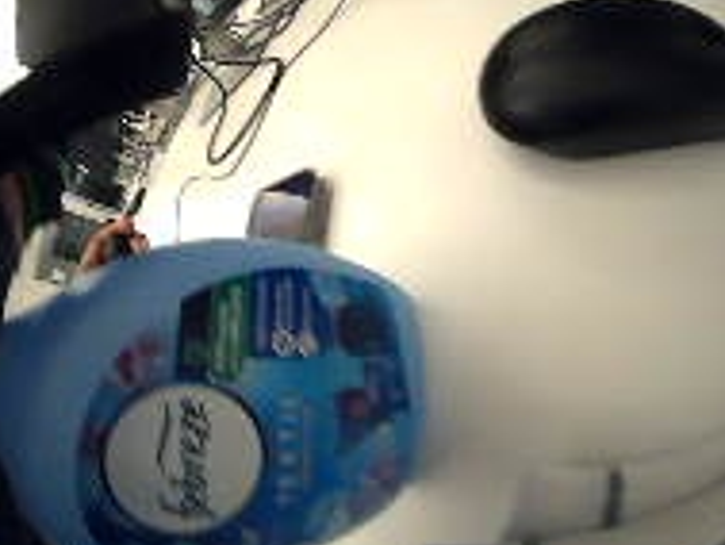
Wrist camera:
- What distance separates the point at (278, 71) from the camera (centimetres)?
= 22.2
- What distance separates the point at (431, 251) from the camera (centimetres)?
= 10.3
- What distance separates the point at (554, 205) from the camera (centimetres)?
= 7.7
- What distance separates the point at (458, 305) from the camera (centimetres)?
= 9.3
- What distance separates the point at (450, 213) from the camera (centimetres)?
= 10.1
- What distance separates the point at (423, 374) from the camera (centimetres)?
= 9.3
